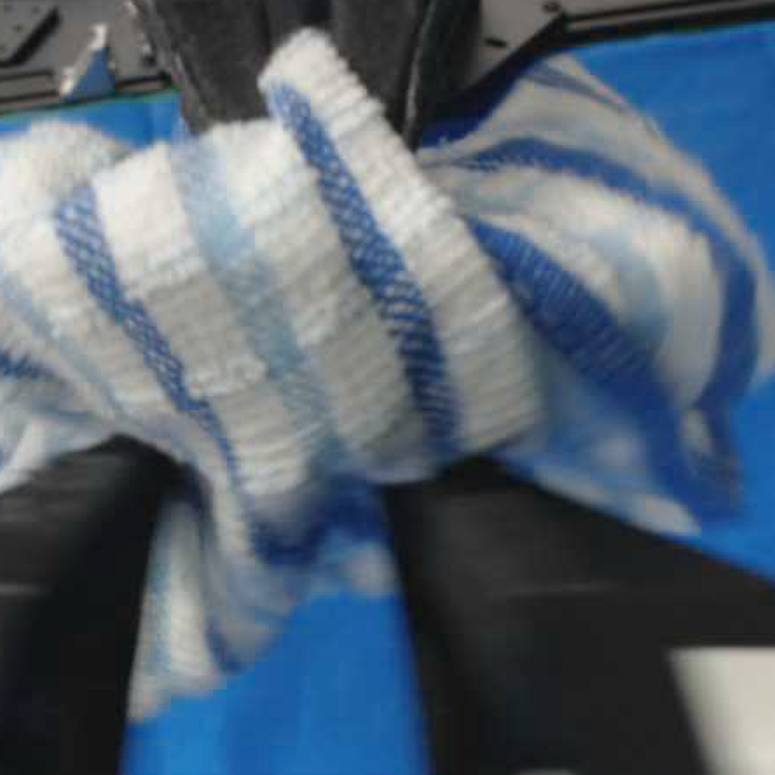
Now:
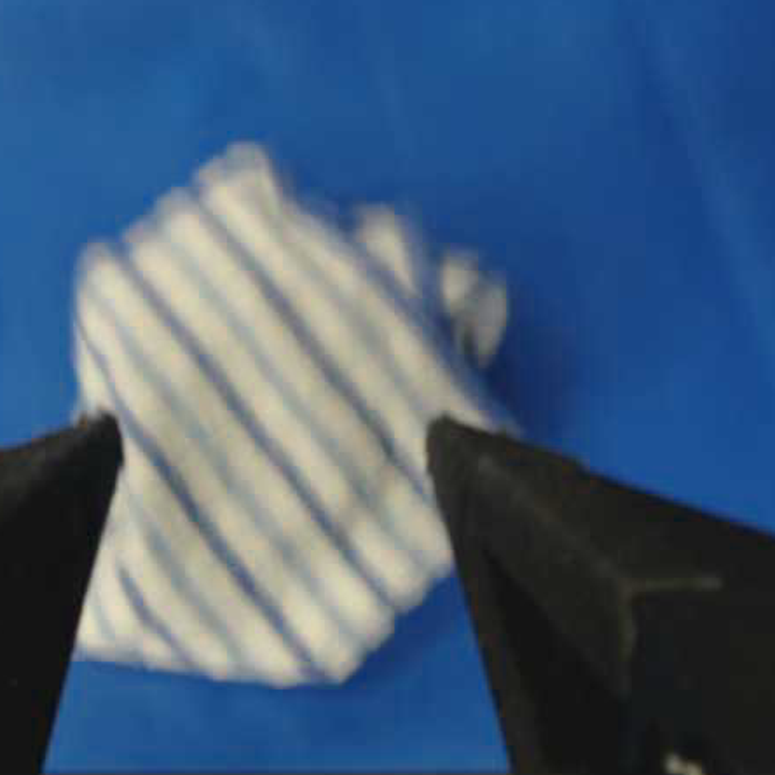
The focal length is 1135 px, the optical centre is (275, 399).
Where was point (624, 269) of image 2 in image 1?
out of view
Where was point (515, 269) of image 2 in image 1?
out of view
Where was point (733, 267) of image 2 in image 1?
out of view
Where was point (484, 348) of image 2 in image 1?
out of view
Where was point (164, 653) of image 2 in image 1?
out of view
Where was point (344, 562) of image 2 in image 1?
out of view
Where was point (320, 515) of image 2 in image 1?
out of view
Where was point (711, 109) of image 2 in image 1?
out of view
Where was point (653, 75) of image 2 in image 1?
out of view
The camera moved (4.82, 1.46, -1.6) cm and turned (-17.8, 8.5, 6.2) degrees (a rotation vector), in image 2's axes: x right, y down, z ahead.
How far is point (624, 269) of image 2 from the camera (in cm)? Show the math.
In image 1: out of view, so can't triangulate
Depth: about 35.4 cm
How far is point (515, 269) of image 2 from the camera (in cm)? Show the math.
In image 1: out of view, so can't triangulate
Depth: about 35.7 cm
